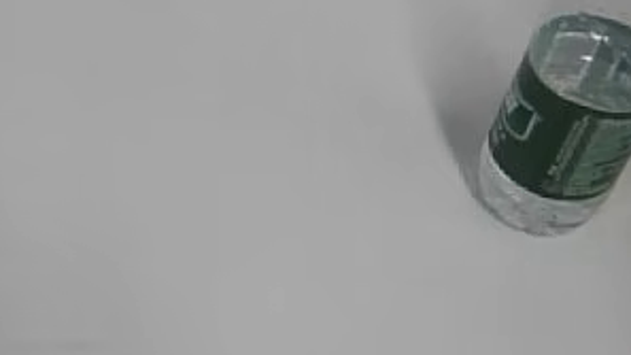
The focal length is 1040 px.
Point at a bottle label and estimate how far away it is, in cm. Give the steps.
Position in the image: (564, 149)
Edges: (498, 114), (627, 159)
Span in the image = sqrt((627 - 498)^2 + (159 - 114)^2) = 137 px
Actual span ≈ 5.4 cm
Depth = focal length * actual span / span in the image = 1040 * 5.4 / 137 = 41.0 cm
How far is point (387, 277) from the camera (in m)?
0.430
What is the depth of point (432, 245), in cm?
44.5
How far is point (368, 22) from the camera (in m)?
0.532
